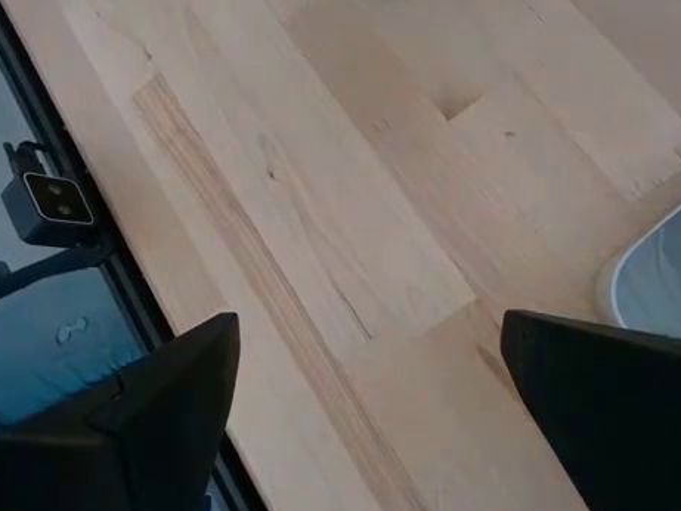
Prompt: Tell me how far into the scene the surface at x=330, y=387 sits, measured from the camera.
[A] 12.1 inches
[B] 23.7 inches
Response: A

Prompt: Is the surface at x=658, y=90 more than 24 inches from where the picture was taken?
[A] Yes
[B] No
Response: B

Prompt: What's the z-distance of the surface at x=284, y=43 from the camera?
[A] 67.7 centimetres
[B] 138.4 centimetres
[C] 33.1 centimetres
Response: C

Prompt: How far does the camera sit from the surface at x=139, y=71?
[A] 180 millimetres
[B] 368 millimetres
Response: B

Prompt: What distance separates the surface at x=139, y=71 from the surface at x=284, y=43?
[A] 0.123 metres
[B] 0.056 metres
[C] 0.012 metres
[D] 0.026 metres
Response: A

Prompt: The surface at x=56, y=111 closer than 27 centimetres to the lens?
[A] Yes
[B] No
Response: B

